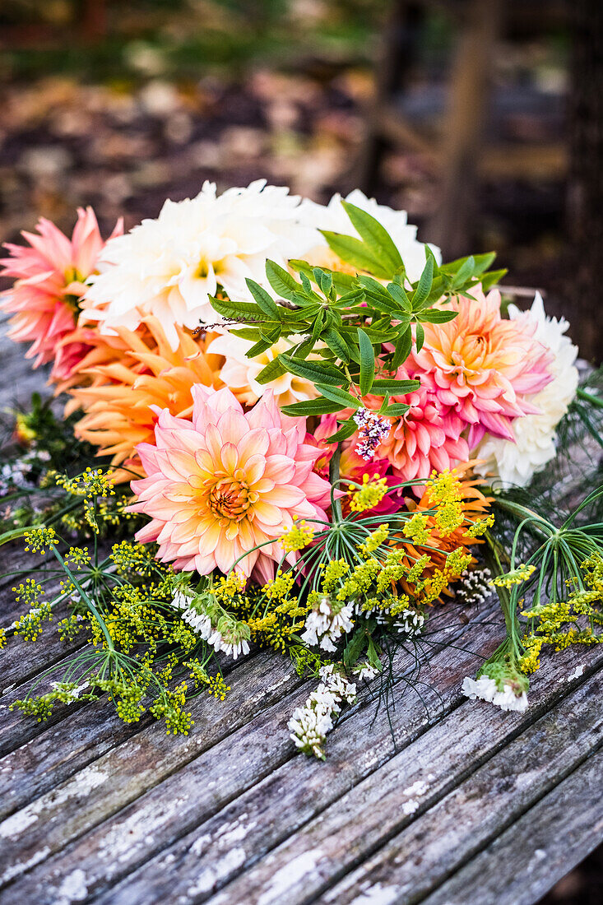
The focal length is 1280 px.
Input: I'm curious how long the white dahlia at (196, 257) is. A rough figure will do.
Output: approx. 6in
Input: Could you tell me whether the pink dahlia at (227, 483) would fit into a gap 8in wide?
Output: yep
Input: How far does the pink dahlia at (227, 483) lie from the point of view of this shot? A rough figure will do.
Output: approx. 29in
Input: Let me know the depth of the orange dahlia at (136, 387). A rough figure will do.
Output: approx. 31in
